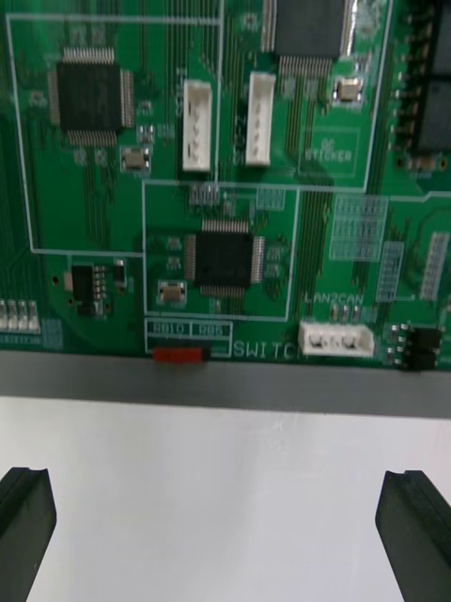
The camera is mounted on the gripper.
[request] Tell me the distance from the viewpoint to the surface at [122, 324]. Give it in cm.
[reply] 7.0 cm.
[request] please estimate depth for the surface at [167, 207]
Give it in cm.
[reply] 6.3 cm.
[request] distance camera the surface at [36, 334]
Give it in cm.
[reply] 7.1 cm.
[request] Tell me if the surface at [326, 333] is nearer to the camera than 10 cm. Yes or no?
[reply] Yes.
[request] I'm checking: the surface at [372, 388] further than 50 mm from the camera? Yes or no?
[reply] Yes.
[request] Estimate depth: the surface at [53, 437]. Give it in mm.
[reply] 127 mm.
